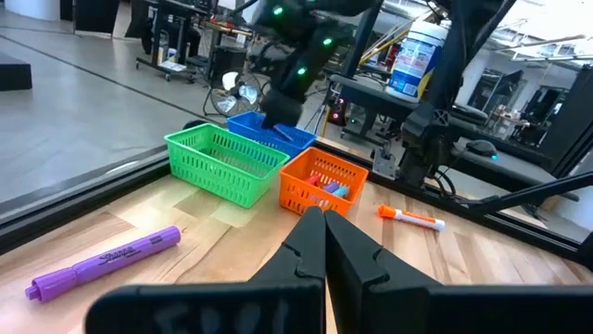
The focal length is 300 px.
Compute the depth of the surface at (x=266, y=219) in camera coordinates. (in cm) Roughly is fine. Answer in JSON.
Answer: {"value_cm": 40}
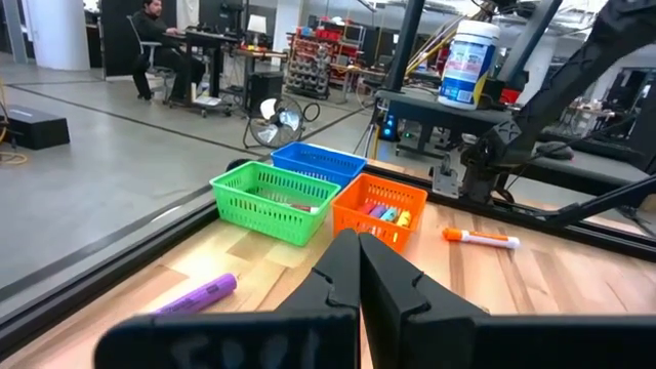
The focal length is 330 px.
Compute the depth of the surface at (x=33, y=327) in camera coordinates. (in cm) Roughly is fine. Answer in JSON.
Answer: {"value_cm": 25}
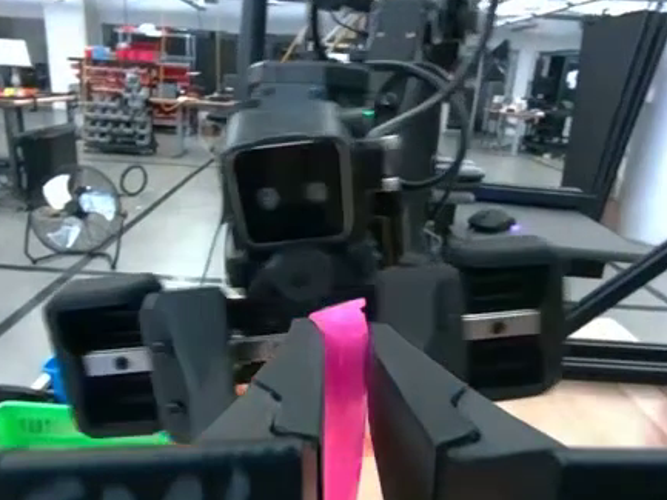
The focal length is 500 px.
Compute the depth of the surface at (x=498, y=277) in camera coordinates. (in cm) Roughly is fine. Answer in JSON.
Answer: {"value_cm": 19}
